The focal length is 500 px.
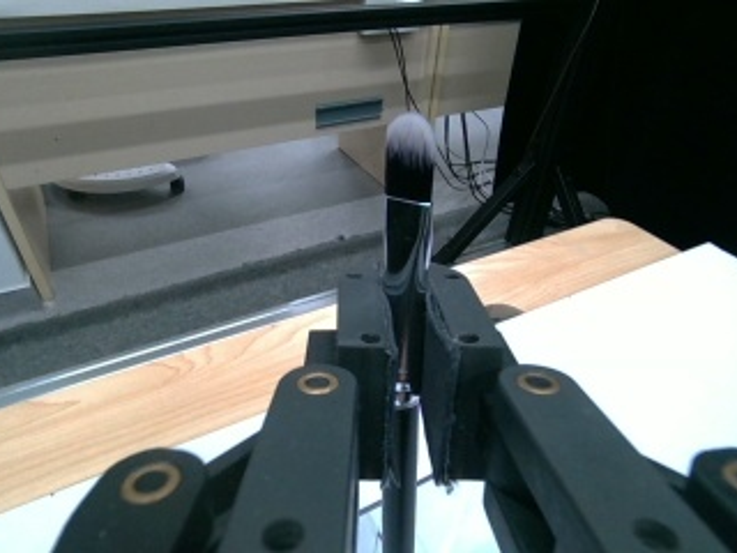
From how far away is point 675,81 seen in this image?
48.64 inches

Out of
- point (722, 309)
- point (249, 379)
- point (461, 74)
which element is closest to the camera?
point (249, 379)

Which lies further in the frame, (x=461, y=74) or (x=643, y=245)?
(x=461, y=74)

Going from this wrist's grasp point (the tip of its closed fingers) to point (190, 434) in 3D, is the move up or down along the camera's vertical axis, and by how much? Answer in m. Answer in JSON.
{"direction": "down", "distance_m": 0.098}

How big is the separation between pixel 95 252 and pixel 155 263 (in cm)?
20.7

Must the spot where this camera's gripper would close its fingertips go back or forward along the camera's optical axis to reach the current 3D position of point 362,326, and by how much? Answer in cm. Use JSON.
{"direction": "back", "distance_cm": 2.9}

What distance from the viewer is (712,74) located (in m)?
1.161

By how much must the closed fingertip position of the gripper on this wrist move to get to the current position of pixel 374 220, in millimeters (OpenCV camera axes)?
(12, -202, 1614)

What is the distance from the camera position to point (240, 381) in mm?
367

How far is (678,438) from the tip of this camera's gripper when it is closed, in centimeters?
30.5

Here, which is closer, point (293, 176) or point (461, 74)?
point (461, 74)

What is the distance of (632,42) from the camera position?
1.307 meters

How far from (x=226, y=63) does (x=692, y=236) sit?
1.245 meters

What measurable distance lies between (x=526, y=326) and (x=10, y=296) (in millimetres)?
1336

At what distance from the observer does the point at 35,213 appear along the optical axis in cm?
144.1

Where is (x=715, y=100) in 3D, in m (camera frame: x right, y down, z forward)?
(0.789, -0.402, 1.165)

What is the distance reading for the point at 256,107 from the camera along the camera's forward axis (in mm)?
1312

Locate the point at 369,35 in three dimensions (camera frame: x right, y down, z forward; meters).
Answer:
(0.001, -0.649, 1.344)

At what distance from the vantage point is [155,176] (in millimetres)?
1677

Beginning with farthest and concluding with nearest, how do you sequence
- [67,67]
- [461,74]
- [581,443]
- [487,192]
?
[487,192], [461,74], [67,67], [581,443]

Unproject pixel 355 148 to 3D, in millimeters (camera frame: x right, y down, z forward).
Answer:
(-55, -520, 2037)

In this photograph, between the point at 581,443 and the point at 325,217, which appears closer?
the point at 581,443

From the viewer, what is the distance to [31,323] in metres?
1.243

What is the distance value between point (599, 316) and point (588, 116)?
1178mm

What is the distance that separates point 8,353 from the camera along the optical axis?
116.1cm

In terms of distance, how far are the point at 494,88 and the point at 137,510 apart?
182.1cm
